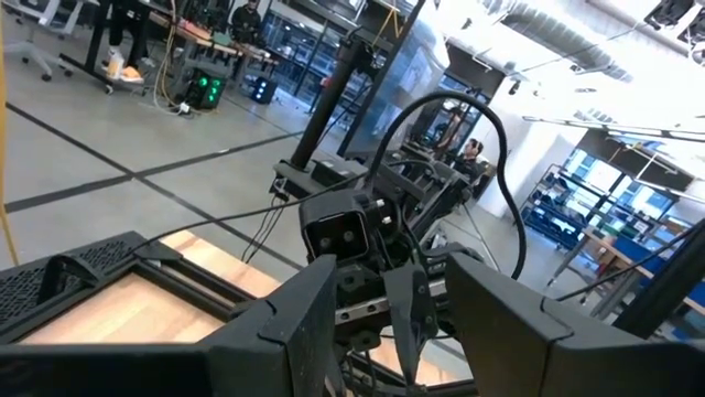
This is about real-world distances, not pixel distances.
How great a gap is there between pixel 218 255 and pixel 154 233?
154.0cm

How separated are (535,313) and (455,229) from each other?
4.613 meters

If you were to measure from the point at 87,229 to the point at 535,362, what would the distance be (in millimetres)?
2211

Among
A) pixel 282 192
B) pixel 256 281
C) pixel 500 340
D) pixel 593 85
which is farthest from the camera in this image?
pixel 593 85

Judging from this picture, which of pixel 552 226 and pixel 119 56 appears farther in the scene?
pixel 552 226

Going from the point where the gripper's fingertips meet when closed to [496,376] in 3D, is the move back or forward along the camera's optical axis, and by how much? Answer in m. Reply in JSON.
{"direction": "back", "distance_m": 0.034}

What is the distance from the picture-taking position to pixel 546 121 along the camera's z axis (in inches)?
198.23

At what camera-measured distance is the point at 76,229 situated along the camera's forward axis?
68.72 inches

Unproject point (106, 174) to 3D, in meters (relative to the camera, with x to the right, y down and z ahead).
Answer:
(-1.607, -0.175, 2.280)

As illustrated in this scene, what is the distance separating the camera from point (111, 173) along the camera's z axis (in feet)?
7.630

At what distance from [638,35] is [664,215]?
2514 millimetres

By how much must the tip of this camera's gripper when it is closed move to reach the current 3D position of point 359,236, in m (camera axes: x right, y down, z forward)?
(-0.007, 0.008, 0.167)

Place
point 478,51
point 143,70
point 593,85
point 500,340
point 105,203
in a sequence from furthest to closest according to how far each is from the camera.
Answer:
point 478,51
point 593,85
point 143,70
point 105,203
point 500,340

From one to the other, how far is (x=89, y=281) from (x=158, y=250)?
5.30 inches

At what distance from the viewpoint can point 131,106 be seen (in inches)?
135.83

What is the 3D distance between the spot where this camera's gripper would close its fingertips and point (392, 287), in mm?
143

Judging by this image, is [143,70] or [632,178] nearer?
[143,70]

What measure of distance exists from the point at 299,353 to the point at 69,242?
6.860 feet

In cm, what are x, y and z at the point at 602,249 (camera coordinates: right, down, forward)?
(319.5, 61.8, 457.9)

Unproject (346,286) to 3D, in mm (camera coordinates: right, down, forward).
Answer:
(-7, 63, 267)

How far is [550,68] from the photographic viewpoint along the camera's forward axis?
14.889 ft

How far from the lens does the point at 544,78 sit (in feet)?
15.666

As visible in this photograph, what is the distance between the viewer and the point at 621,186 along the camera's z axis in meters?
4.798

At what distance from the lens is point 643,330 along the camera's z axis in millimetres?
504

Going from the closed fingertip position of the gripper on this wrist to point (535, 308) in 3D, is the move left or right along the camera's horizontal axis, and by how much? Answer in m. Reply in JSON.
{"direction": "right", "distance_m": 0.025}

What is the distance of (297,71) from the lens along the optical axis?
539.4cm

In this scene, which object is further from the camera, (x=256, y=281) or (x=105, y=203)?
(x=105, y=203)
